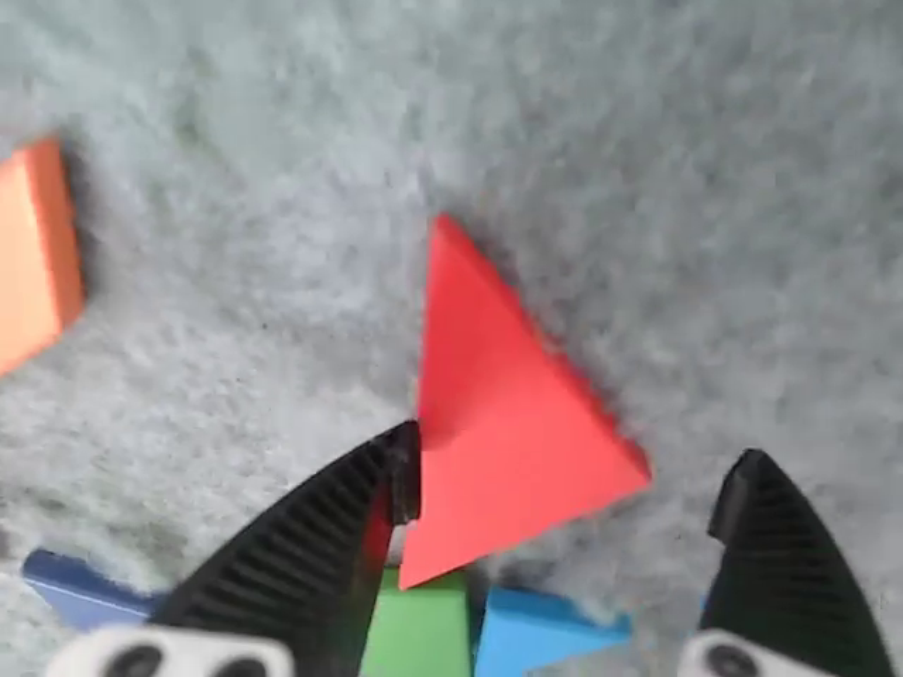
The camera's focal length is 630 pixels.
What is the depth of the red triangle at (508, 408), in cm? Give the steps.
Physical size: about 4.0 cm
Endpoints: (417, 401), (613, 418)
Size in pixels = sqrt((613 - 417)^2 + (418 - 401)^2) = 197 px
Distance from the camera = focal length * physical size / size in pixels = 630 * 4.0 / 197 = 12.8 cm
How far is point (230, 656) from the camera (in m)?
0.07
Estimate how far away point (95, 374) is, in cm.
13.5
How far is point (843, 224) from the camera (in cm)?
10.3
